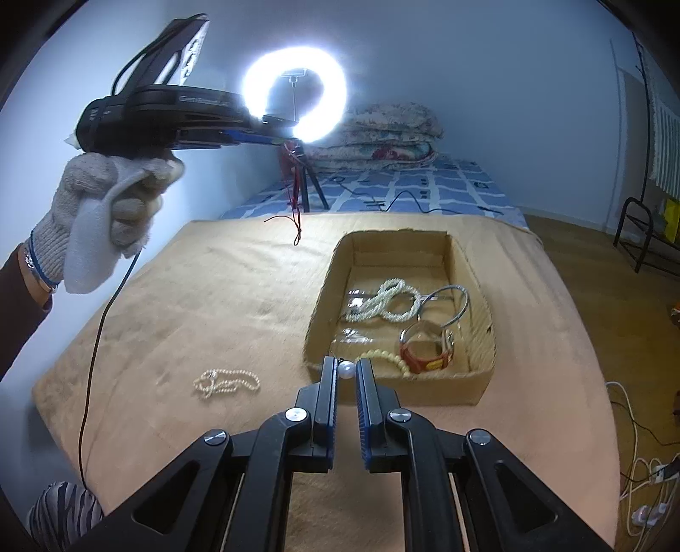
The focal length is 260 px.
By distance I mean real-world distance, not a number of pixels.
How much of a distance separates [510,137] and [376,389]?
5.747ft

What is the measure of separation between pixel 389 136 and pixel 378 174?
189 mm

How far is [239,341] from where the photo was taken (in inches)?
12.98

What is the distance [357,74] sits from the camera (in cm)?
113.6

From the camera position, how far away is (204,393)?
0.266 metres

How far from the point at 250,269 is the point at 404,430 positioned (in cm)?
45.9

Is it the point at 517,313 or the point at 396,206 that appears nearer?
the point at 517,313

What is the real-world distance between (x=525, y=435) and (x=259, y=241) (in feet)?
1.953

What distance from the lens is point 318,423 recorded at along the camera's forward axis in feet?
0.244

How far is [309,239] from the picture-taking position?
54.0 cm

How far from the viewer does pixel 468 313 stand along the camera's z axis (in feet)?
0.909

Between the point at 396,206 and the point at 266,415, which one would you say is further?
the point at 396,206

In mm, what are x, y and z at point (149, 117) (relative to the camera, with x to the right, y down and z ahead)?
(-117, -109, 99)

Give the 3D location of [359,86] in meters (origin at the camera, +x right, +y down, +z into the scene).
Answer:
(0.114, -1.246, 1.191)

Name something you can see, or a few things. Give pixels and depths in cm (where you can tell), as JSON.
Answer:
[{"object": "small pearl necklace", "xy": [228, 382]}, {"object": "cream bead bracelet", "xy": [383, 356]}, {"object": "white pearl necklace", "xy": [385, 299]}, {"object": "tan cloth", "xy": [213, 297], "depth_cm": 42.1}, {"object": "lit ring light", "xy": [298, 94]}, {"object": "amber bangle", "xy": [425, 348]}]

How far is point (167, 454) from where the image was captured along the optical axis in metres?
0.201

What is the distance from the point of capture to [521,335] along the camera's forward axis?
272mm

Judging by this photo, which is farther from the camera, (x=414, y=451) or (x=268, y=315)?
(x=268, y=315)
